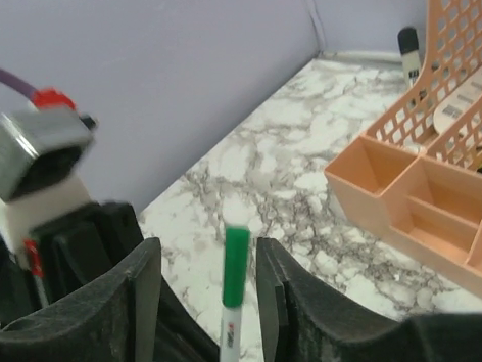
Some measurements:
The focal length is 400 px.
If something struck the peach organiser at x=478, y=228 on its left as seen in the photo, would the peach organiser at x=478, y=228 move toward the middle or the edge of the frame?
the edge
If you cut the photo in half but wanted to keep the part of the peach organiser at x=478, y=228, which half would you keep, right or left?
right
